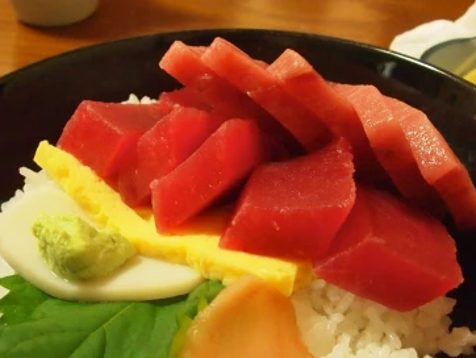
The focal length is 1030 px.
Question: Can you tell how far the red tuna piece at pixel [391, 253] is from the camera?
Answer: 27.8 cm

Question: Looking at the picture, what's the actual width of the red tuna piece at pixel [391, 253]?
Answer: 3.6 cm

